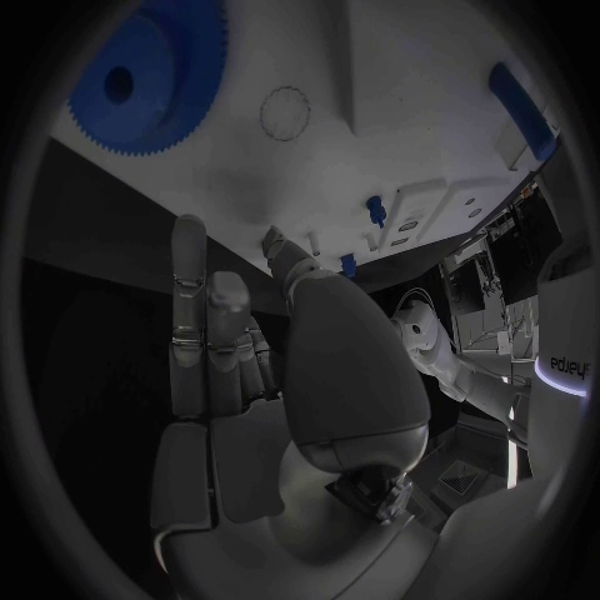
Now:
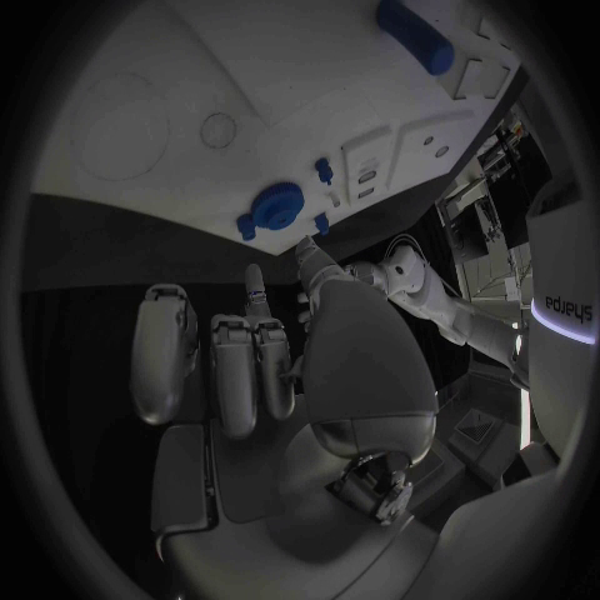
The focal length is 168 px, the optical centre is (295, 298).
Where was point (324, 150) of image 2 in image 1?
[382, 188]
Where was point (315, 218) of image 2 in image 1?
[342, 257]
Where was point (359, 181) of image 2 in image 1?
[399, 229]
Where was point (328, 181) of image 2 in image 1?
[380, 224]
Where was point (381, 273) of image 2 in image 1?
[396, 324]
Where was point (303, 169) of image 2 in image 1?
[354, 202]
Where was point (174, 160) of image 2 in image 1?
[212, 132]
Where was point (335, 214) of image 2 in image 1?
[363, 257]
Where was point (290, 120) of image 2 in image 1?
[369, 140]
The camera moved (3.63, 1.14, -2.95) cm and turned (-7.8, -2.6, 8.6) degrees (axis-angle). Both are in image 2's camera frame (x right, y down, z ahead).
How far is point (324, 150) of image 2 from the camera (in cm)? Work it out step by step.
Same point in image 1: (382, 188)
Lens distortion: too large to triangulate
Depth ≈ 13.0 cm
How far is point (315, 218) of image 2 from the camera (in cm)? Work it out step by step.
Same point in image 1: (342, 257)
Lens distortion: too large to triangulate
Depth ≈ 24.6 cm
